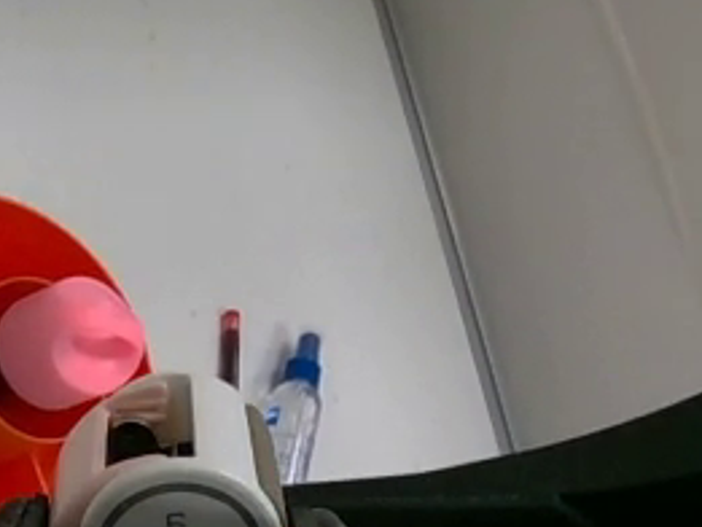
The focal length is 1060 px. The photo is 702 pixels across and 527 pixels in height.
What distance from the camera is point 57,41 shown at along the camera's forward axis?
0.593 metres

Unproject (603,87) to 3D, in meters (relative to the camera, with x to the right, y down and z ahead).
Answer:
(0.191, -0.132, 0.865)

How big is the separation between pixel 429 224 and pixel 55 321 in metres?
0.527

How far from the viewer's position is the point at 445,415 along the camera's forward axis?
77.3 centimetres

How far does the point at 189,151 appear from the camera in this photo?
65.0 cm

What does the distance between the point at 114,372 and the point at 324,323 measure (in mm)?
351

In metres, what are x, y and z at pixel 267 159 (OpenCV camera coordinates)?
(-0.056, -0.067, 0.706)

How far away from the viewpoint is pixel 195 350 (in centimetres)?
59.7

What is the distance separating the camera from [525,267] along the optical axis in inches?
35.15

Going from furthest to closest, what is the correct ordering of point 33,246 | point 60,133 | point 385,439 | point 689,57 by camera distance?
point 689,57 > point 385,439 > point 60,133 > point 33,246

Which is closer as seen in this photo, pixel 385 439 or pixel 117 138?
pixel 117 138

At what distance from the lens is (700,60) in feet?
2.706

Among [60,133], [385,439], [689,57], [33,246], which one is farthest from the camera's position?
[689,57]

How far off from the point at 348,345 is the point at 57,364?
1.265ft

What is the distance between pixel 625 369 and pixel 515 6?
12.04 inches

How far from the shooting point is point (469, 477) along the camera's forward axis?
18.0 cm

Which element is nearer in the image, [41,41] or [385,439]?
[41,41]

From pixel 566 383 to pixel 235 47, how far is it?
379mm

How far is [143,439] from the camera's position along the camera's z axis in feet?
0.445

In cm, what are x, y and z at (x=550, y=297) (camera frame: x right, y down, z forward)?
(15.8, 2.9, 88.1)

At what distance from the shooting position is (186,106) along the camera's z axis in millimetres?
662

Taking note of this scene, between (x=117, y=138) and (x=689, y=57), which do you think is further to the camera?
(x=689, y=57)

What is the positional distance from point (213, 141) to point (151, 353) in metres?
0.161
